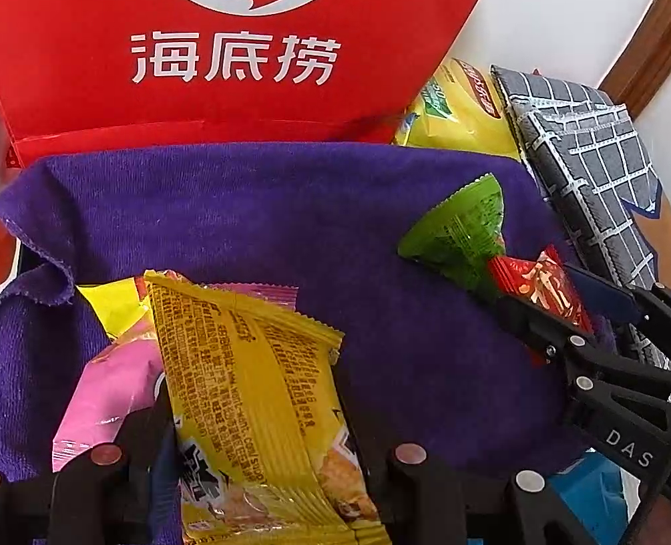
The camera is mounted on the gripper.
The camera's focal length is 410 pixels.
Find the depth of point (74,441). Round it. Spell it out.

Ten centimetres.

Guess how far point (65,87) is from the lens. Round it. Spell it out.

Fourteen centimetres.

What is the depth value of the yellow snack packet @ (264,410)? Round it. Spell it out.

Nine centimetres.

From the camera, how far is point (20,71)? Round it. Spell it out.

Twelve centimetres.

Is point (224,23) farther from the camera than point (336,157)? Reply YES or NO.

NO.

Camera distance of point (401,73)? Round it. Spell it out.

Twenty centimetres.

